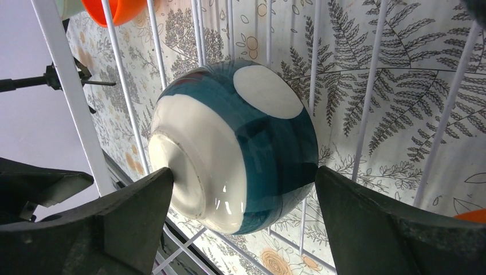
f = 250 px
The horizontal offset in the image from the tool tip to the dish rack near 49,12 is 4 in to the left.
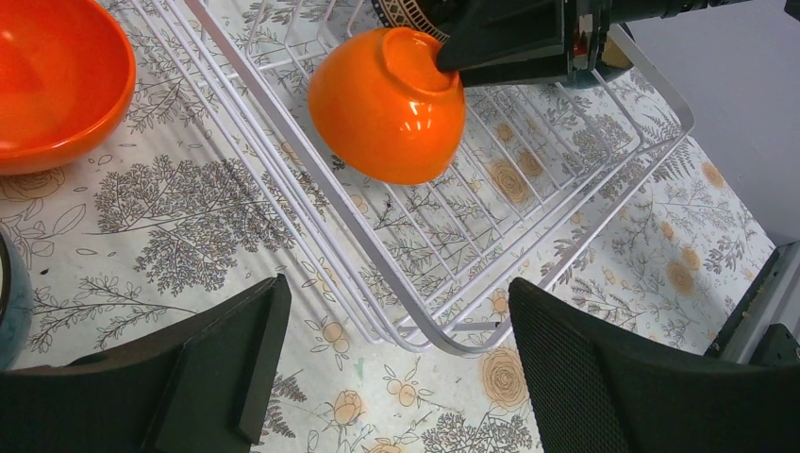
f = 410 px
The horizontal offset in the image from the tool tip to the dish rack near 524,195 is 4 in to the right.
